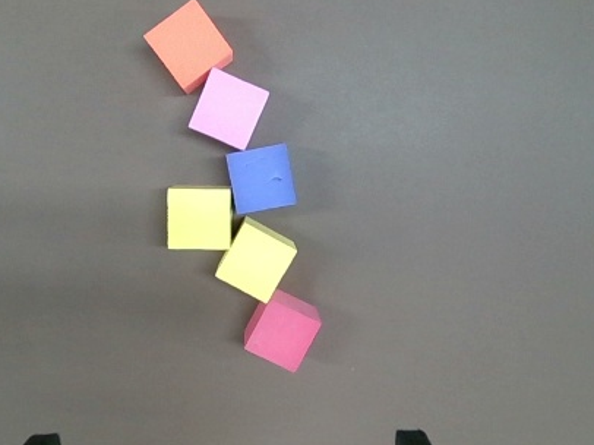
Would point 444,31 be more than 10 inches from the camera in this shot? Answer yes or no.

yes

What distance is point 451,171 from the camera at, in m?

0.617

